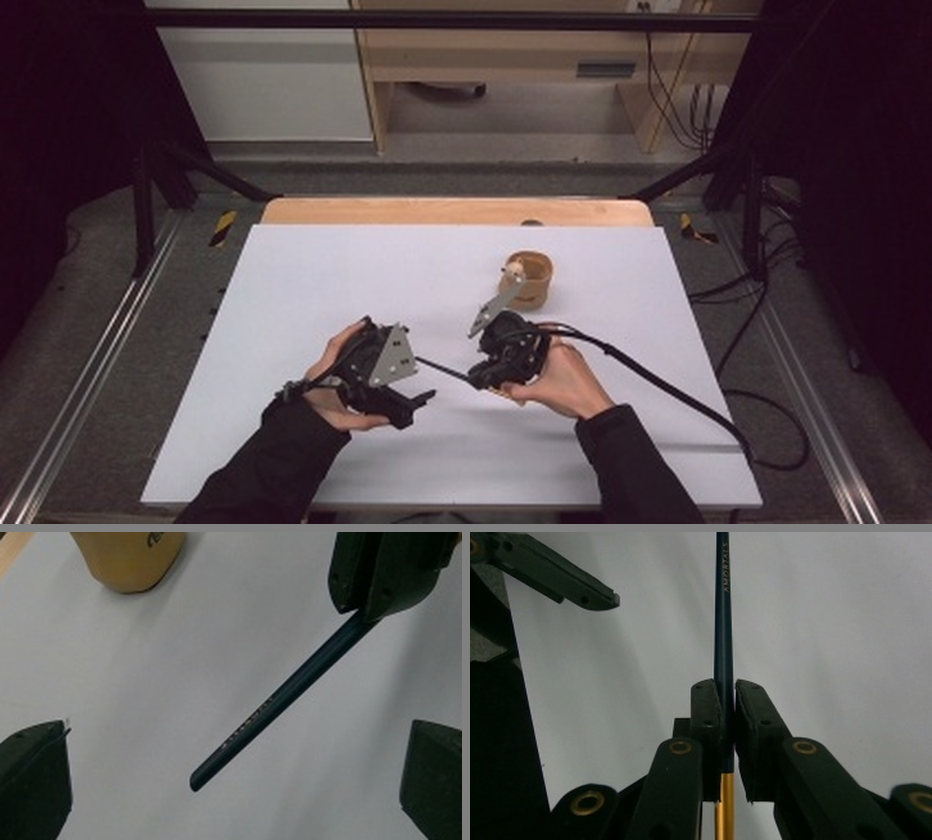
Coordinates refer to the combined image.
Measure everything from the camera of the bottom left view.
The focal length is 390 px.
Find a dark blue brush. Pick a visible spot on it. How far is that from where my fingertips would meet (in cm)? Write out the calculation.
Where the fingertips would meet: pixel (228, 742), depth ≈ 11.4 cm
Dark blue brush: pixel (281, 697), depth ≈ 12.9 cm
Ahead = object depth - fingertip depth = 12.9 - 11.4 = 1.5 cm
Right of the fingertips ≈ 1.9 cm
Down from the fingertips ≈ -1.4 cm
Straight-line distance = √(ahead² + right² + down²) = √(1.5² + 1.9² + (-1.4)²) = 2.8 cm
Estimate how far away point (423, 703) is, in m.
0.189
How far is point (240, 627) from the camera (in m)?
0.252
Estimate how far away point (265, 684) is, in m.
0.225
